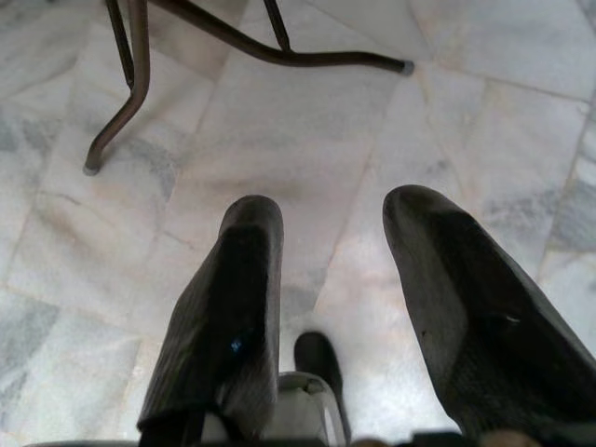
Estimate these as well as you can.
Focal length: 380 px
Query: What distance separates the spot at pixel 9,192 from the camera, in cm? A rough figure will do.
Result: The range from the camera to the spot at pixel 9,192 is 78 centimetres.
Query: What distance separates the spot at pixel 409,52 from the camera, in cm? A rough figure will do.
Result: The range from the camera to the spot at pixel 409,52 is 69 centimetres.
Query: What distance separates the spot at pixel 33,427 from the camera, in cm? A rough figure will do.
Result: The range from the camera to the spot at pixel 33,427 is 71 centimetres.
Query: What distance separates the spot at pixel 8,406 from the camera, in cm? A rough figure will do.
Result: The range from the camera to the spot at pixel 8,406 is 72 centimetres.
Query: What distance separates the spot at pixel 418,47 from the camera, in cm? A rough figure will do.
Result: The range from the camera to the spot at pixel 418,47 is 69 centimetres.
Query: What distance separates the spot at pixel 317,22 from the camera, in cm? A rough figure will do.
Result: The range from the camera to the spot at pixel 317,22 is 72 centimetres.
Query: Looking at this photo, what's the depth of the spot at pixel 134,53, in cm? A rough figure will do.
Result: The spot at pixel 134,53 has a depth from the camera of 49 centimetres.
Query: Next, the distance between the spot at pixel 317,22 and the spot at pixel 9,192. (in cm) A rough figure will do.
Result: From the spot at pixel 317,22 to the spot at pixel 9,192 it is 72 centimetres.
